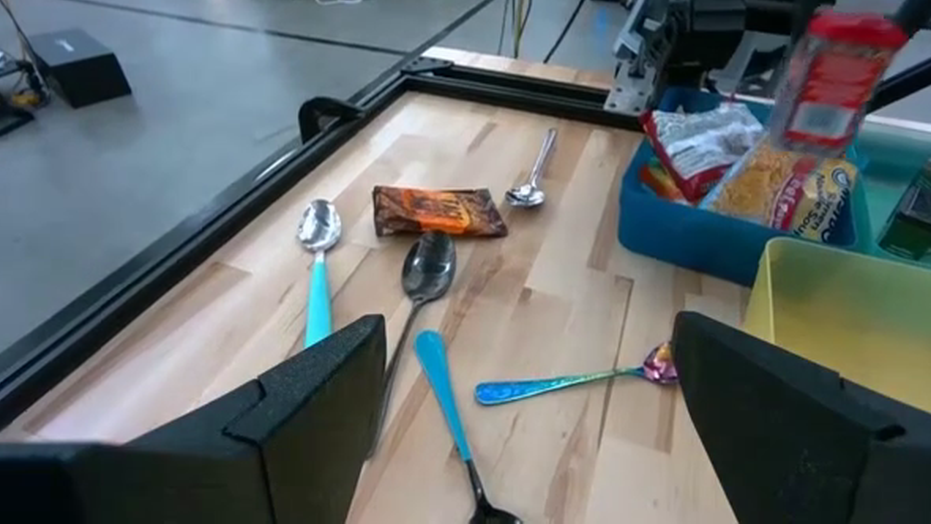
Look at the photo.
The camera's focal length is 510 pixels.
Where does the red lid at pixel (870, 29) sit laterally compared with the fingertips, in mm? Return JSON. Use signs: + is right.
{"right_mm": 208}
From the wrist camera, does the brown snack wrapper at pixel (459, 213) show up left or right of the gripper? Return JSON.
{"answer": "left"}
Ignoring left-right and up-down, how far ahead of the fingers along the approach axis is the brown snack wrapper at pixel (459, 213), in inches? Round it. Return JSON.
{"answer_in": 15}
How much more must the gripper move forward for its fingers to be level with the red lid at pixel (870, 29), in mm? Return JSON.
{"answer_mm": 216}
